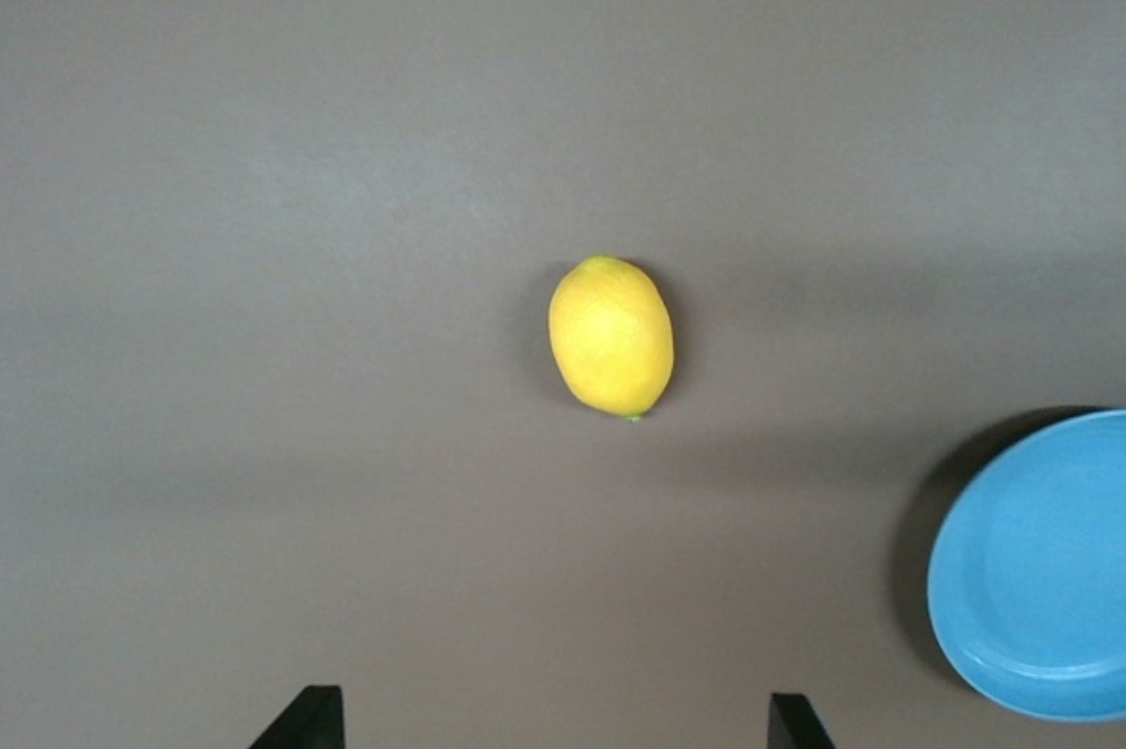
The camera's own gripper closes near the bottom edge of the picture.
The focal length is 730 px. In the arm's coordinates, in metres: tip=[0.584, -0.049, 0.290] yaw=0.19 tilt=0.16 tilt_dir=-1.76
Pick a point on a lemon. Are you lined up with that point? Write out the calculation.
Lemon: at (606, 317)
Going straight down, the gripper lands at: (612, 445)
Gap right in the image ≈ 0.001 m
Gap up in the image ≈ 0.080 m
Image right, in the arm's axes = (cos(yaw), sin(yaw)) = (cos(0.19), sin(0.19)) = (0.982, 0.189)
Image up, in the arm's axes = (-sin(yaw), cos(yaw)) = (-0.189, 0.982)
Move = gap right × image right + gap up × image up = 0.001 × (0.982, 0.189) + 0.080 × (-0.189, 0.982) = (-0.014, 0.079) m
New position = tip + move = (0.584, -0.049) + (-0.014, 0.079) = (0.570, 0.030) m
Distance to move = √((-0.014)² + 0.079²) = 0.080 m
Lined up (within 0.02 m)? 0.080 ≥ 0.02, so no
